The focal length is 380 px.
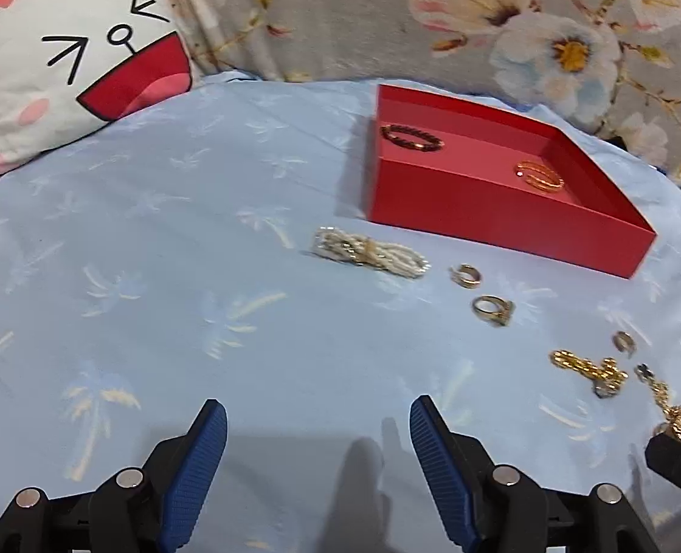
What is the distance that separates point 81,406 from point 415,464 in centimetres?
14.3

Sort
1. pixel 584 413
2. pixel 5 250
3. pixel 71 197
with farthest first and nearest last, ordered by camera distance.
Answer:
1. pixel 71 197
2. pixel 5 250
3. pixel 584 413

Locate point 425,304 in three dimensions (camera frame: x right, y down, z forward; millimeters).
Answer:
(46, 15, 200)

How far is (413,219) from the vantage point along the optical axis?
250 millimetres

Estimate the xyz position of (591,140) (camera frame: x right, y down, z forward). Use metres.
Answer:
(0.410, -0.228, 0.481)

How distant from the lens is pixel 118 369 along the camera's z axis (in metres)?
0.14

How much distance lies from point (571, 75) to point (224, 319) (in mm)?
616

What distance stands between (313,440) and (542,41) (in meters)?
0.60

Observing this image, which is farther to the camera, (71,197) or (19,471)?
(71,197)

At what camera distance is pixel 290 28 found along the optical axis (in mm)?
480

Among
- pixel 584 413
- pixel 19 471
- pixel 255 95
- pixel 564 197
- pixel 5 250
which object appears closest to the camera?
pixel 19 471

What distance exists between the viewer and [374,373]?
0.16 m

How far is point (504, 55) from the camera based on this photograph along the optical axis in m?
0.46

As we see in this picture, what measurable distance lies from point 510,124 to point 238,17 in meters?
0.43

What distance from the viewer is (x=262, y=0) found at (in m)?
0.45

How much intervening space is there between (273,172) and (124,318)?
0.594 feet

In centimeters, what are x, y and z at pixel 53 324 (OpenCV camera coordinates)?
(-15.3, 2.3, 15.6)

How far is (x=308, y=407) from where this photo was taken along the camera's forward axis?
14.5 cm

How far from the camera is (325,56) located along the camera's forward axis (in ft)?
1.68

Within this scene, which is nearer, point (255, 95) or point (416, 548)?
point (416, 548)

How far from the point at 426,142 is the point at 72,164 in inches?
15.15

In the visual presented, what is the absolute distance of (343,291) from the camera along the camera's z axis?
0.657 ft

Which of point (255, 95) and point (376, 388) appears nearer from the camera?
point (376, 388)
